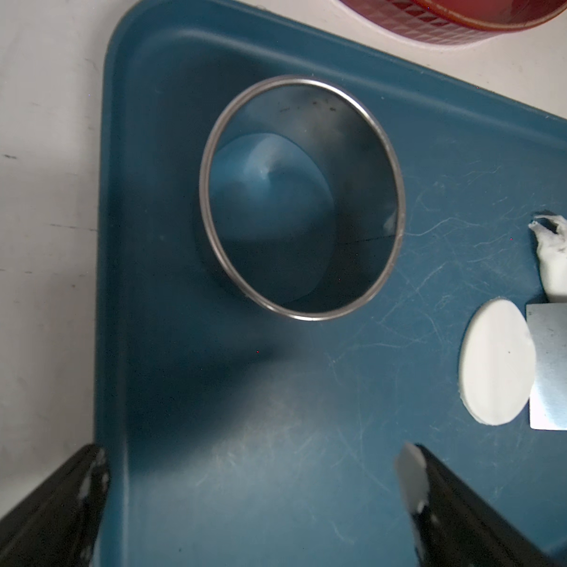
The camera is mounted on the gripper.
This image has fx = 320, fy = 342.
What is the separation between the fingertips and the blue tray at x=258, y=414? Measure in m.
roughly 0.036m

